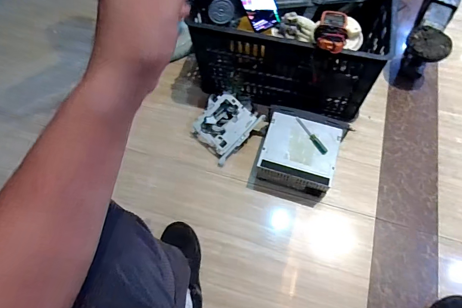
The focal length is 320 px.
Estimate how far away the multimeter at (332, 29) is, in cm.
72.8
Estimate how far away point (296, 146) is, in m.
0.772
